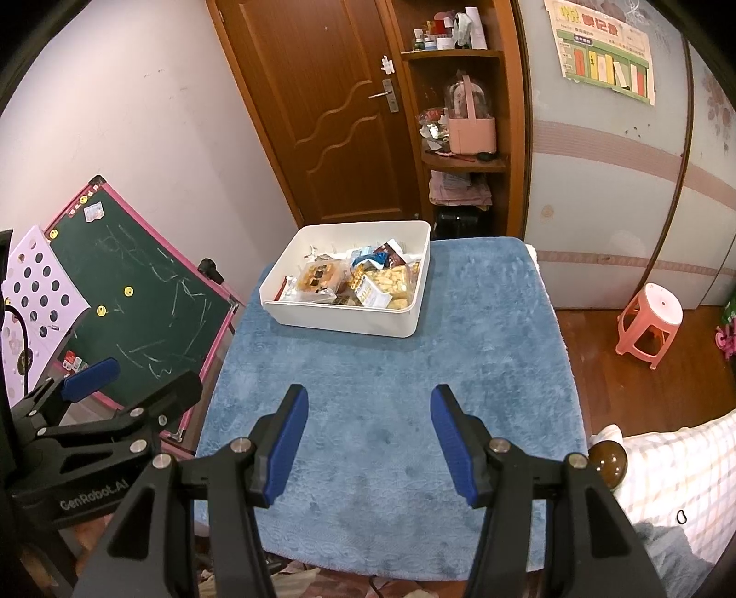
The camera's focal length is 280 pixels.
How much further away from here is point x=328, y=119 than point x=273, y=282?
671 millimetres
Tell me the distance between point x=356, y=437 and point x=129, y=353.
657 millimetres
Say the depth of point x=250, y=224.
1380 millimetres
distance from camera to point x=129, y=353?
553 millimetres
